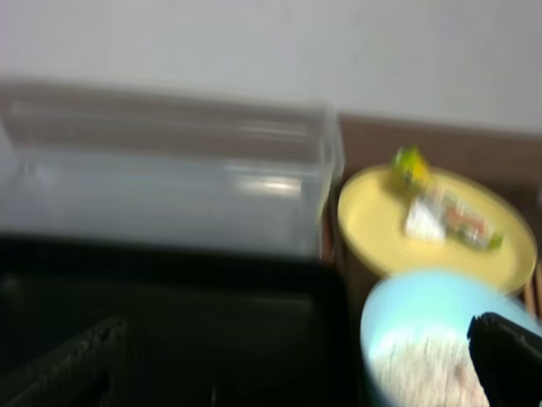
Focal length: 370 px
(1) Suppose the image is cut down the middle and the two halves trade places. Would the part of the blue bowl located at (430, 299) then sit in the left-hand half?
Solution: yes
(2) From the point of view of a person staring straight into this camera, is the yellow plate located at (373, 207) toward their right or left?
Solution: left
